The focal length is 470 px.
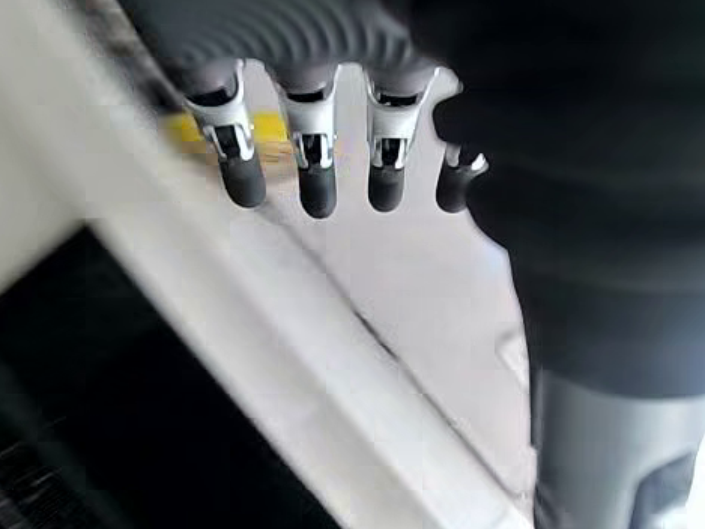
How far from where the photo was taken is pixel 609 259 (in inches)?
2.20

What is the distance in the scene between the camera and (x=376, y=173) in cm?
16.8

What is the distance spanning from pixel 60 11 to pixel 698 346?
328 millimetres

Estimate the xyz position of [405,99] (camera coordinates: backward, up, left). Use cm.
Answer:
(-13.2, 4.5, -1.5)

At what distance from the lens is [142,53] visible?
14.85 inches

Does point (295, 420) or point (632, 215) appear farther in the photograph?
point (295, 420)

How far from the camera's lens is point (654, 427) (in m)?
0.070

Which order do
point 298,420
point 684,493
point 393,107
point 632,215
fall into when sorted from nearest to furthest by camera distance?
point 632,215 < point 684,493 < point 393,107 < point 298,420

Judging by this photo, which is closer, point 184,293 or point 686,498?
point 686,498

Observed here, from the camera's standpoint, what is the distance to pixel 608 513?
0.086 m

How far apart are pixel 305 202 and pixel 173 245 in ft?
0.385

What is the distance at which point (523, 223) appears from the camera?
63 mm

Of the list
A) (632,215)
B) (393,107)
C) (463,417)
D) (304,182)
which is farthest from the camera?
(463,417)

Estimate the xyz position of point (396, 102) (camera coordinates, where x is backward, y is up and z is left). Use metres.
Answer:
(-0.131, 0.044, -0.012)

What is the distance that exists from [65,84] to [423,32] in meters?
0.273

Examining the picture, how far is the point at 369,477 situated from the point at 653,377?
0.221 meters

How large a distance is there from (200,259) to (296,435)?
11.2 cm

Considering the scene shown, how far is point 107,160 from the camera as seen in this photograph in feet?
0.881

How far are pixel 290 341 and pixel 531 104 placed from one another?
0.731ft

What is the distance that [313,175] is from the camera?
6.71 inches

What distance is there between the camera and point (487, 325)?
80.9cm

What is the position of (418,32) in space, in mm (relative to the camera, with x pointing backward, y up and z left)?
(-64, 31, -9)
